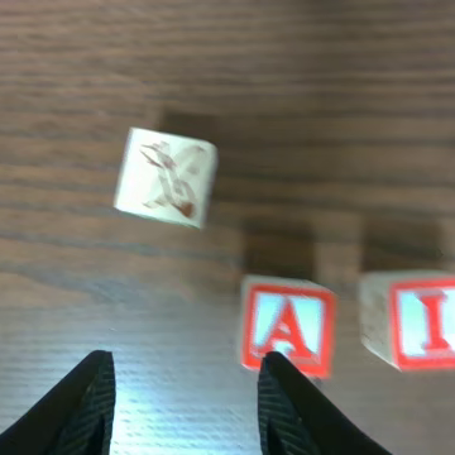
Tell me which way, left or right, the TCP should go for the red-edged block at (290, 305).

The answer is right.

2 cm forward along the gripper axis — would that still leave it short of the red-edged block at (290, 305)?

yes

